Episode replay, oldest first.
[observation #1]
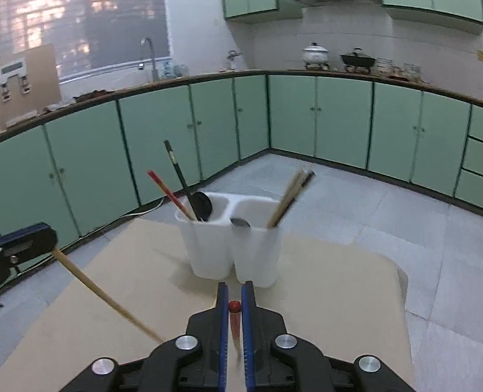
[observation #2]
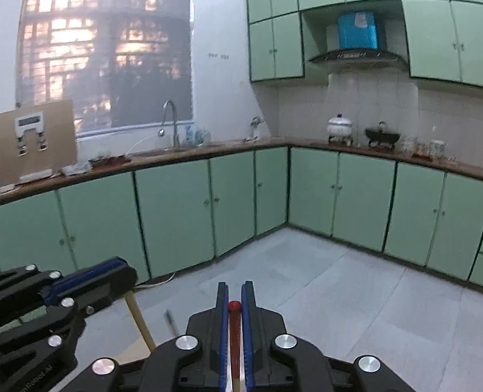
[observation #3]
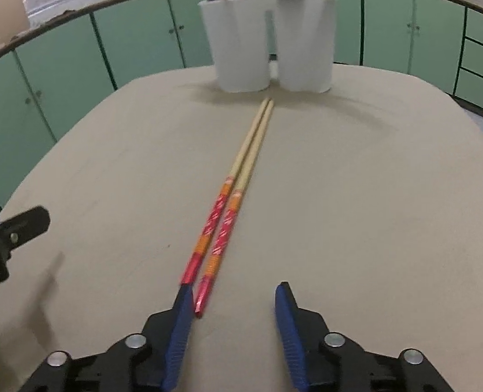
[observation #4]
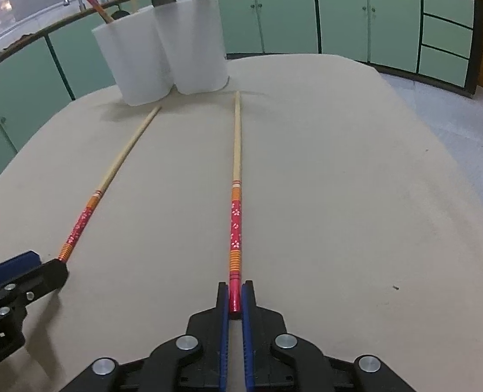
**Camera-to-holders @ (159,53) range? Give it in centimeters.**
The holders @ (159,53) sit about 28.1cm away.

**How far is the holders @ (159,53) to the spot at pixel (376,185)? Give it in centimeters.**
The distance is about 27.4cm.

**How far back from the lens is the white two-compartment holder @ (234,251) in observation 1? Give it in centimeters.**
About 37.8cm from the camera.

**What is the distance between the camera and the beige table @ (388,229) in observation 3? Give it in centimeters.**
About 14.9cm from the camera.

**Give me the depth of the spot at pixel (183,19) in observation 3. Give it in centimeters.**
Estimated at 142.1cm.

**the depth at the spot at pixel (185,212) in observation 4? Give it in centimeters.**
The depth is 17.0cm.

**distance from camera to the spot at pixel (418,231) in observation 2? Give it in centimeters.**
Maybe 159.0cm.

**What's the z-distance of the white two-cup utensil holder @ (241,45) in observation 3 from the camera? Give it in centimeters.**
Estimated at 27.2cm.

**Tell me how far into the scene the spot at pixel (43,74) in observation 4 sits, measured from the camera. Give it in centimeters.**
Around 100.2cm.

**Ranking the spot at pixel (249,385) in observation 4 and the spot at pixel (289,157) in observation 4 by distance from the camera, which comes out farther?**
The spot at pixel (289,157) in observation 4 is further.

